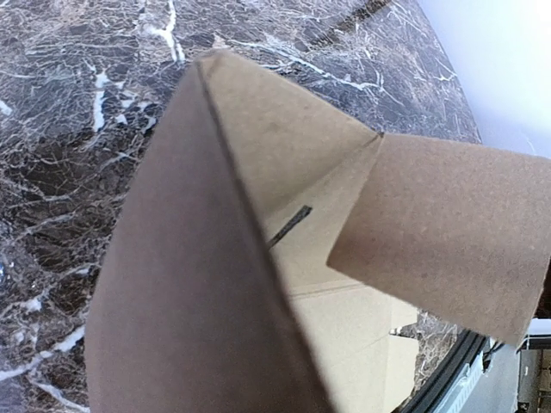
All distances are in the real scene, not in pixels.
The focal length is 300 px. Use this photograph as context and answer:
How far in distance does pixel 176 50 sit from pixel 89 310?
0.546 feet

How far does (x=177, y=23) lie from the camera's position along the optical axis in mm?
176

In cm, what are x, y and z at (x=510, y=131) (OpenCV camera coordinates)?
(54.9, -17.4, 49.5)

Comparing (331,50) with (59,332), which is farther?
(331,50)

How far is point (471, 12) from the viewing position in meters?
0.486

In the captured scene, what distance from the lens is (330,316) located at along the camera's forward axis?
0.559ft

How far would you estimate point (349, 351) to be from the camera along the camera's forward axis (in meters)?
0.176

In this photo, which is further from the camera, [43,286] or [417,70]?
[417,70]

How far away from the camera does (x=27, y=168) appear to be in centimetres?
11.5

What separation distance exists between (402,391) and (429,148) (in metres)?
0.264

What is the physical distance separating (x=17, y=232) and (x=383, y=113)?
32.6cm

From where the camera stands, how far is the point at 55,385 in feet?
0.334

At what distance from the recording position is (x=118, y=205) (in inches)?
5.49

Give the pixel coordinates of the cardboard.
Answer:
(215, 284)

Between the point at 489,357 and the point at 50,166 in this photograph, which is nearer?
the point at 50,166

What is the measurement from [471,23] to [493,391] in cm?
81.5

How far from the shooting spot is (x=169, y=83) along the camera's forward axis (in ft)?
0.545

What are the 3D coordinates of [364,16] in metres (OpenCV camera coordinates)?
(0.131, -0.260, 0.329)
